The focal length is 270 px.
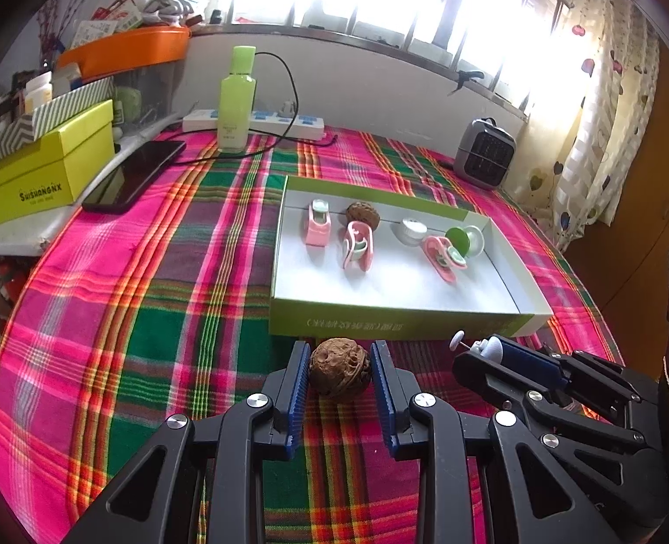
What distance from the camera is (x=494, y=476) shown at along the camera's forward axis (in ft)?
0.158

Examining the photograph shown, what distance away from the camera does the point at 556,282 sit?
0.982 feet

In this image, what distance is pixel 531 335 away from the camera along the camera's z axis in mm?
211

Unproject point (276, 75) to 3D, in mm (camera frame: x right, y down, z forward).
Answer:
(-134, -447, 485)

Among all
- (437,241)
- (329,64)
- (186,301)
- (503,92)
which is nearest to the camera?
(186,301)

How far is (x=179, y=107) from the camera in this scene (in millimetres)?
480

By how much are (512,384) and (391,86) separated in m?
0.661

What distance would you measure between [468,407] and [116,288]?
265 mm

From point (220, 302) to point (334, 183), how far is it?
0.490ft

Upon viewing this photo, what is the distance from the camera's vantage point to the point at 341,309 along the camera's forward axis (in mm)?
144

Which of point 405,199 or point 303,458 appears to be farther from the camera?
point 405,199

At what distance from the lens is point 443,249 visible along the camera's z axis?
0.231 meters

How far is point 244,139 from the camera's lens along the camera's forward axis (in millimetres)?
331

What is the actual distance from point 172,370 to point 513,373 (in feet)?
0.592

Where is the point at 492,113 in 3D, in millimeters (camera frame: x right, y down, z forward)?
(444, -455, 571)

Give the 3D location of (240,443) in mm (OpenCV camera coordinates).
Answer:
(-25, 45, 58)

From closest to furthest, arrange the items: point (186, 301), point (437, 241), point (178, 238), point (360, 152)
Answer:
point (186, 301)
point (178, 238)
point (437, 241)
point (360, 152)

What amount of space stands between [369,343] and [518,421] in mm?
117

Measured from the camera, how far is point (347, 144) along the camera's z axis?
1.468 ft

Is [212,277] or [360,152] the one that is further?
[360,152]

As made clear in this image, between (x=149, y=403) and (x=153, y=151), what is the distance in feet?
1.049

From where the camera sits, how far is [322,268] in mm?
209

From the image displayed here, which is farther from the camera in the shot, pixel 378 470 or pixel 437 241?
pixel 437 241
